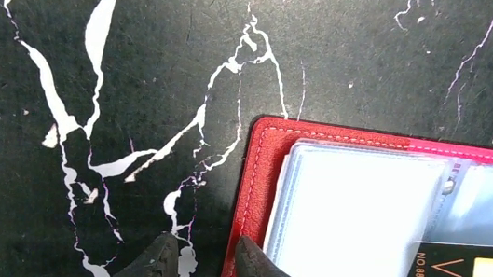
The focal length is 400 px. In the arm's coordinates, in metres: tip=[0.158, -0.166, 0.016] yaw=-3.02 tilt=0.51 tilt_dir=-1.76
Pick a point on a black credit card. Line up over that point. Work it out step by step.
Black credit card: at (463, 275)
Going straight down, the gripper lands at: (203, 239)
Gap right in the picture ~ 0.094 m
Gap up in the picture ~ -0.011 m
Picture right, in the arm's axes = (cos(yaw), sin(yaw)) = (cos(-3.02), sin(-3.02)) = (-0.993, -0.121)
Picture up, in the arm's axes = (-sin(yaw), cos(yaw)) = (0.121, -0.993)
Move = gap right * picture right + gap up * picture up = 0.094 * (-0.993, -0.121) + (-0.011) * (0.121, -0.993) = (-0.095, 0.000) m
Target = tip + move = (0.158, -0.166) + (-0.095, 0.000) = (0.063, -0.166) m
Length of the move = sqrt((-0.095)**2 + 0.000**2) = 0.095 m
Lined up before moving (within 0.02 m)? 0.095 >= 0.02, so no
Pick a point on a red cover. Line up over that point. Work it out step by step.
Red cover: at (277, 132)
Going straight down, the gripper lands at: (203, 239)
Gap right in the picture ~ 0.025 m
Gap up in the picture ~ 0.040 m
Picture right, in the arm's axes = (cos(yaw), sin(yaw)) = (cos(-3.02), sin(-3.02)) = (-0.993, -0.121)
Picture up, in the arm's axes = (-sin(yaw), cos(yaw)) = (0.121, -0.993)
Move = gap right * picture right + gap up * picture up = 0.025 * (-0.993, -0.121) + 0.040 * (0.121, -0.993) = (-0.020, -0.043) m
Target = tip + move = (0.158, -0.166) + (-0.020, -0.043) = (0.138, -0.209) m
Length of the move = sqrt((-0.020)**2 + (-0.043)**2) = 0.047 m
Lined up before moving (within 0.02 m)? 0.047 >= 0.02, so no
